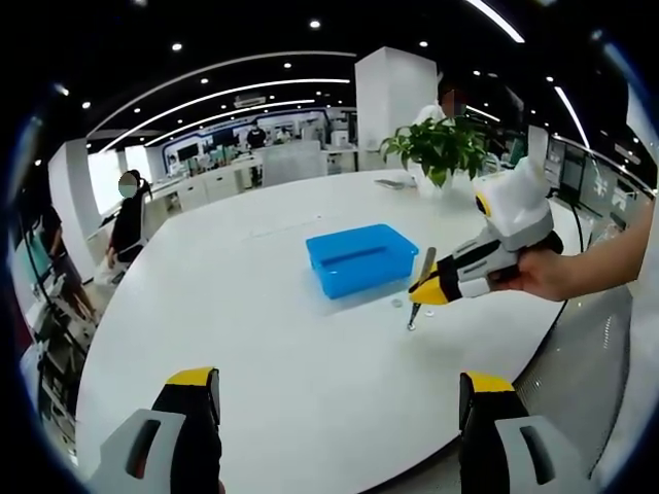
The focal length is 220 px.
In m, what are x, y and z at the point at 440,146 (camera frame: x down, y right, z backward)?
(-0.374, 0.313, -0.555)

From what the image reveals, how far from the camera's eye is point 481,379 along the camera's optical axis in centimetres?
7.7

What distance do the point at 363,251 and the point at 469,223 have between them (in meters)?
0.369

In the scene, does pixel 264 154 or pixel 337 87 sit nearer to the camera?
pixel 264 154

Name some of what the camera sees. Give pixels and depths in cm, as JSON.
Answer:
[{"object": "small grey washer", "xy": [399, 303], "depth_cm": 32.7}, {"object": "potted plant", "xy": [438, 149], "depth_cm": 55.4}, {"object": "container", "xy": [360, 258], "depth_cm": 42.3}]

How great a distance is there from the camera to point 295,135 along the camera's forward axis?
4414mm

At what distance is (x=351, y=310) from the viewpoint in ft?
1.055

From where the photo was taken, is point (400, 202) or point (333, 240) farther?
point (400, 202)

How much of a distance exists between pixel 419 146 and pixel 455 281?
632 mm

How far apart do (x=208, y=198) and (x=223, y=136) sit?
3.061m

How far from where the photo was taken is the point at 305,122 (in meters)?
4.341

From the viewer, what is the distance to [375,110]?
8.240 ft

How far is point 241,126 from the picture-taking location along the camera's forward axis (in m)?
3.929

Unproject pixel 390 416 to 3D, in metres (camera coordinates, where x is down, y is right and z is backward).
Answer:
(0.159, 0.053, -0.186)

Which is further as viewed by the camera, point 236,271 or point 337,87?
point 337,87

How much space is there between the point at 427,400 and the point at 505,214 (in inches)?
8.16

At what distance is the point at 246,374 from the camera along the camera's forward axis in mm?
233

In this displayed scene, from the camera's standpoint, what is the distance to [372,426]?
0.583 feet
